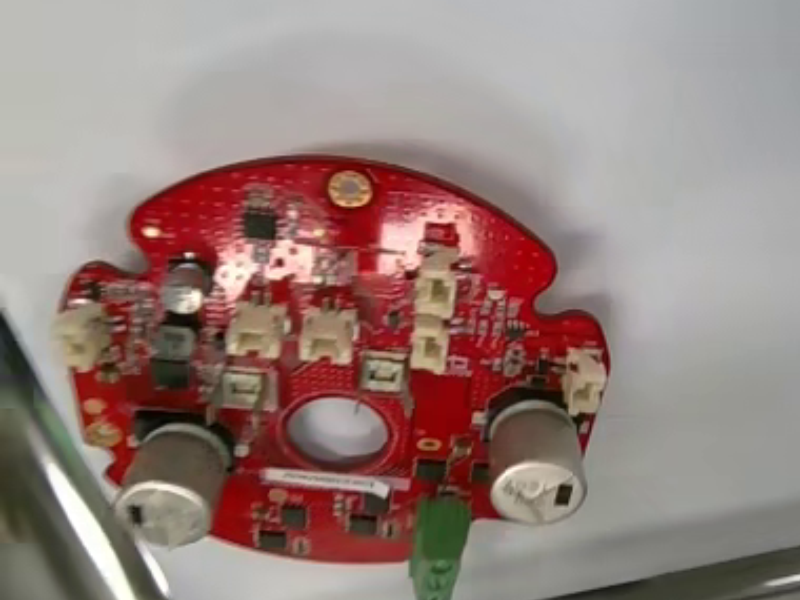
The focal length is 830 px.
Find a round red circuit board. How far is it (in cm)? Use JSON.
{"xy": [340, 371], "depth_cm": 14.0}
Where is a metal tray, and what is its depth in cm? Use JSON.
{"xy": [693, 596], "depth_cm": 17.2}
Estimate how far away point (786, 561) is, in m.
0.174
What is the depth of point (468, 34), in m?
0.127
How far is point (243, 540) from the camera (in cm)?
16.5
